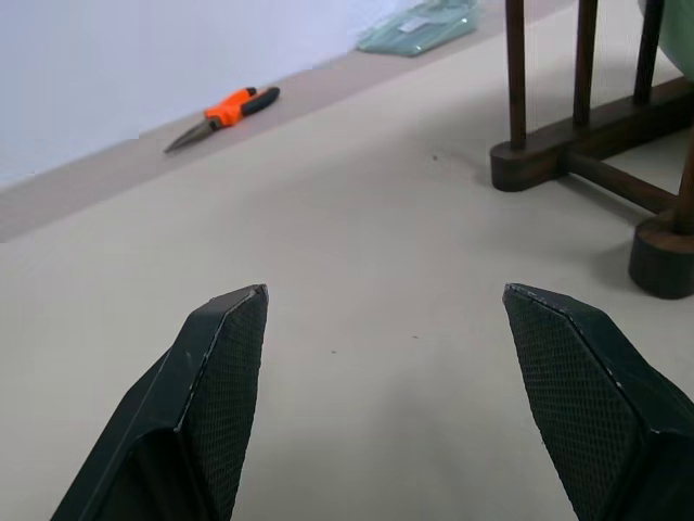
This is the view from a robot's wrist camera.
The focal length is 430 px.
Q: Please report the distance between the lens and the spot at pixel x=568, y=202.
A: 20.0 centimetres
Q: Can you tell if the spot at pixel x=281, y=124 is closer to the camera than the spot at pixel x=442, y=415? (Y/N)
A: N
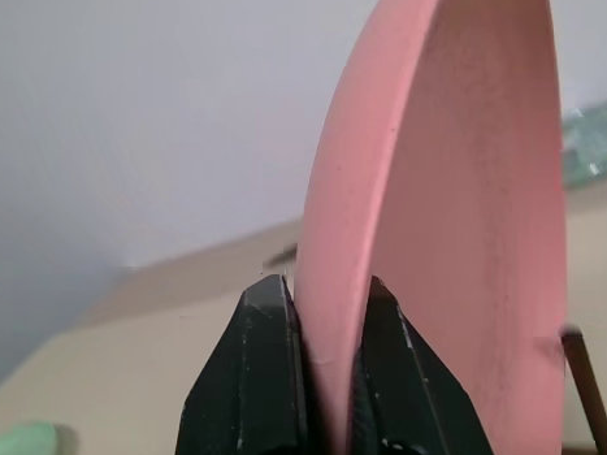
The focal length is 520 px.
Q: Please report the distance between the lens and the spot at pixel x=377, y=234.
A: 6.8 centimetres
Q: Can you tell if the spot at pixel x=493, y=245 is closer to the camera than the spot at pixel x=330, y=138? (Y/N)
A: N
